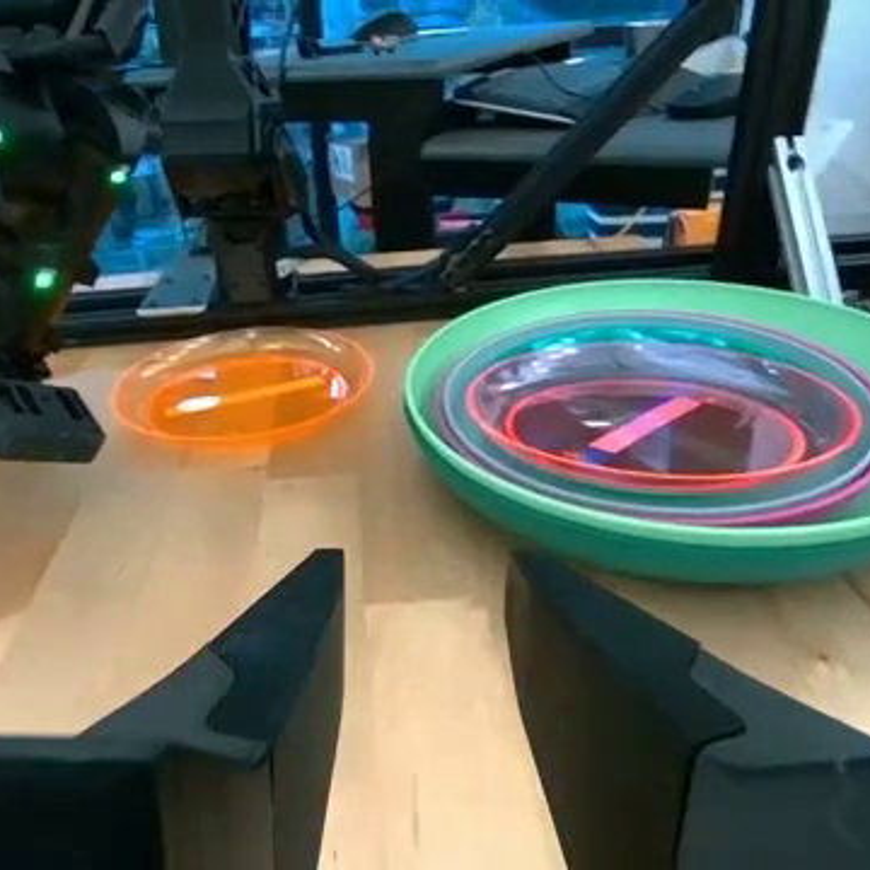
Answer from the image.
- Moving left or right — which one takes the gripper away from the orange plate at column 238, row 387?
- Right.
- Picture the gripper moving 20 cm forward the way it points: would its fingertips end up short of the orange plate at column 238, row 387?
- Yep.
